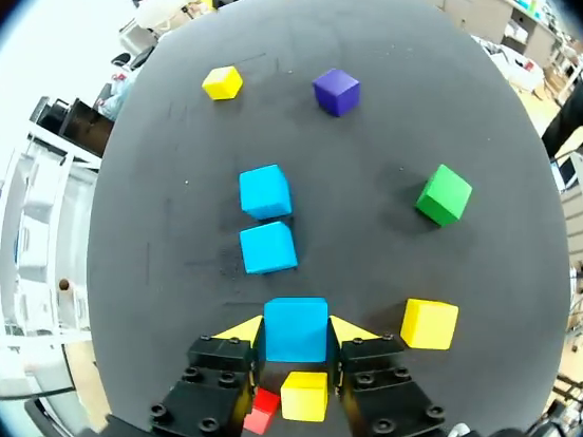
Could you estimate how far the blue cube seen at (297, 341) is from the camera? Roughly is fine.
Around 9 centimetres.

Which is further into the scene, the spot at pixel (170, 112) or the spot at pixel (478, 221)?
The spot at pixel (170, 112) lies farther out.

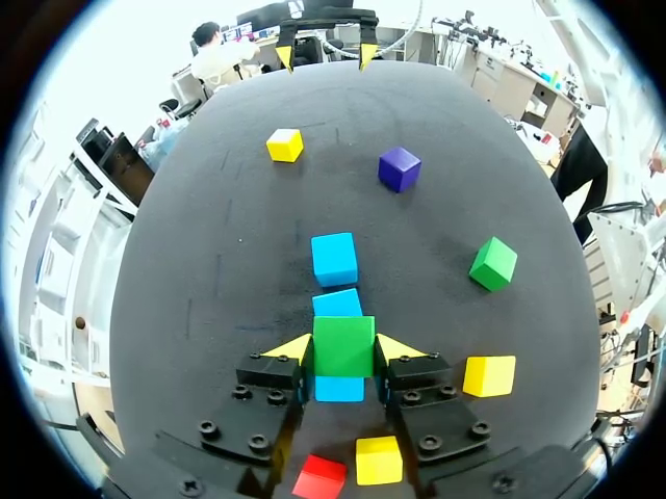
Could you estimate how far the spot at pixel (275, 345) is from the camera? Roughly is fine.
Around 16 centimetres.

Which is further into the scene, the green cube seen at (344, 335) or the spot at pixel (412, 125)?
The spot at pixel (412, 125) lies farther out.

